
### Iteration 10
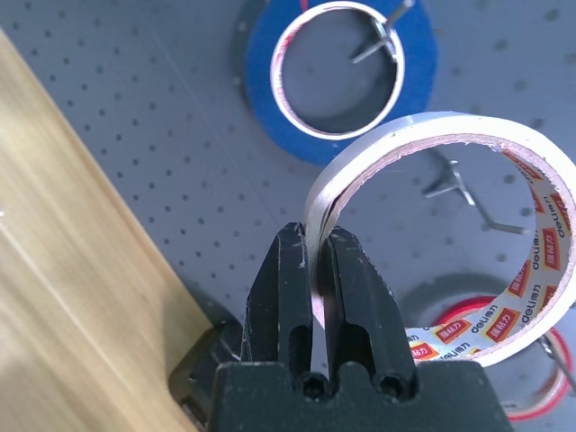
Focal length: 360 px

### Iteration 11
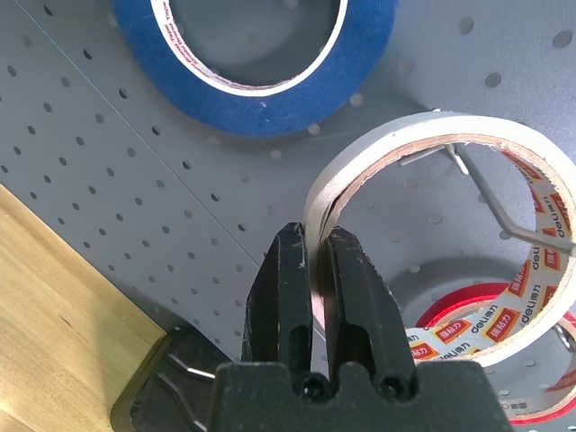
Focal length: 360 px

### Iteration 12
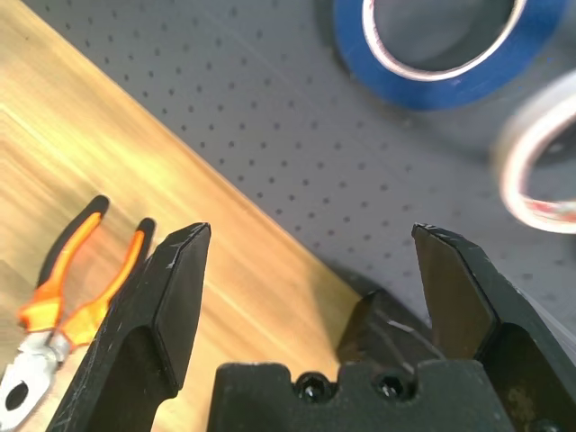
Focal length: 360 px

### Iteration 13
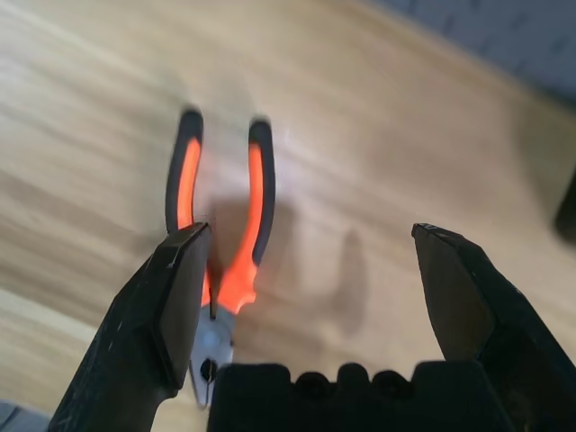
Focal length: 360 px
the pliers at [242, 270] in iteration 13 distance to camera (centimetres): 18.6
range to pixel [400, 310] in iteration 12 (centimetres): 32.7
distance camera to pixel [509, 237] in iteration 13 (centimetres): 21.9
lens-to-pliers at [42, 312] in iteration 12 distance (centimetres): 20.3
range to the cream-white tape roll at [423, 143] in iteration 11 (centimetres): 10.0
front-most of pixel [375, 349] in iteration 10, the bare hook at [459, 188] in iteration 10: pixel [375, 349] in iteration 10
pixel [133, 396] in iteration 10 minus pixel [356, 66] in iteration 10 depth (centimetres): 3.8
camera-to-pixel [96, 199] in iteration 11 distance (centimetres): 23.6
